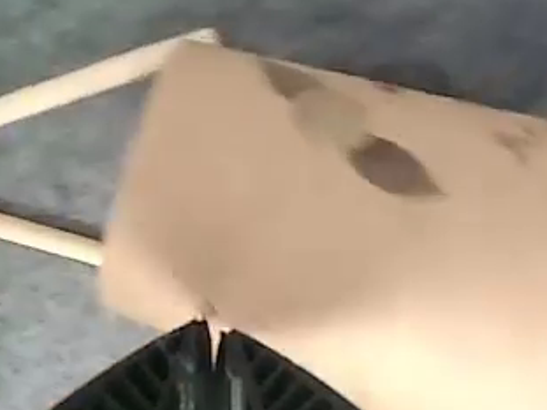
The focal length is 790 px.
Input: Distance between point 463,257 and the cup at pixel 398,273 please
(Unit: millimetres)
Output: 12 mm
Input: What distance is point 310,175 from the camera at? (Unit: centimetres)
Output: 14.8 cm
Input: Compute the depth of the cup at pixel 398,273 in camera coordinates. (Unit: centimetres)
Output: 14.4 cm
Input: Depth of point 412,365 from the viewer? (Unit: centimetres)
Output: 14.7 cm
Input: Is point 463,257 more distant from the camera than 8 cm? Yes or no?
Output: Yes
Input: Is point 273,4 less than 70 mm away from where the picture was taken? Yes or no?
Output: No
